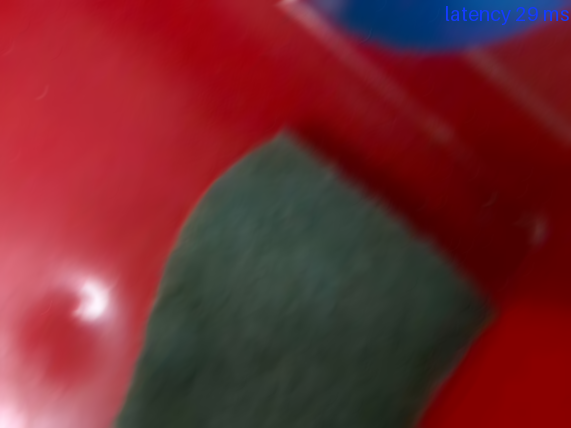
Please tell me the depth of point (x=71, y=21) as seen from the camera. 13.8 cm
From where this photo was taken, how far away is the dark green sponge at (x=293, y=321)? 14.7 cm
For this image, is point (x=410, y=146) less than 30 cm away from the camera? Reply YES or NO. YES
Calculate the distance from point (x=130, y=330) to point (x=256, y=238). 4.0 cm
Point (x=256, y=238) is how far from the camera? 14.7 cm
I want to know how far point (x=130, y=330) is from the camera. 14.0 cm
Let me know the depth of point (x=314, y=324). 14.8 cm
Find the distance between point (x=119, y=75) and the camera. 14.1 cm
